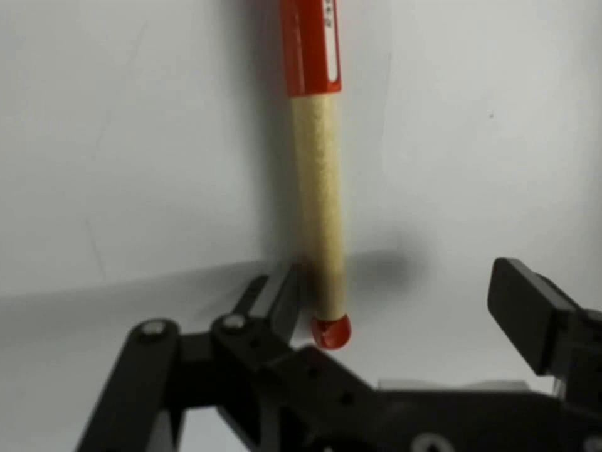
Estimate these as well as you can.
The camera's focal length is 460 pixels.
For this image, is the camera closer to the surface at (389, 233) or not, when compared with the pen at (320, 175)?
no
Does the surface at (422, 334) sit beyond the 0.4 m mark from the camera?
no
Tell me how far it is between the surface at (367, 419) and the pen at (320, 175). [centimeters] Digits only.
7.8
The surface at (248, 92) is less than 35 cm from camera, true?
yes
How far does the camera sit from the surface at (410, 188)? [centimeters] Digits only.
16.3
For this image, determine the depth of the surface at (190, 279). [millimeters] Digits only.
147
